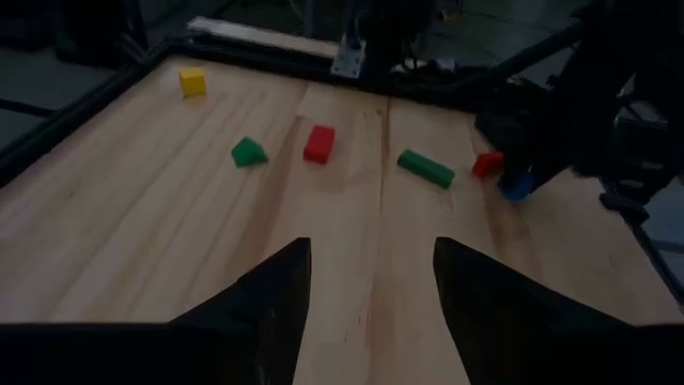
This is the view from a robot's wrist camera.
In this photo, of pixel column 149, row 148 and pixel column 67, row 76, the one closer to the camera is pixel column 149, row 148.
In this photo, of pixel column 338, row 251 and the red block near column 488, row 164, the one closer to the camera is pixel column 338, row 251.
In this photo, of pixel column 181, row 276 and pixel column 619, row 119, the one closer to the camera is pixel column 181, row 276.
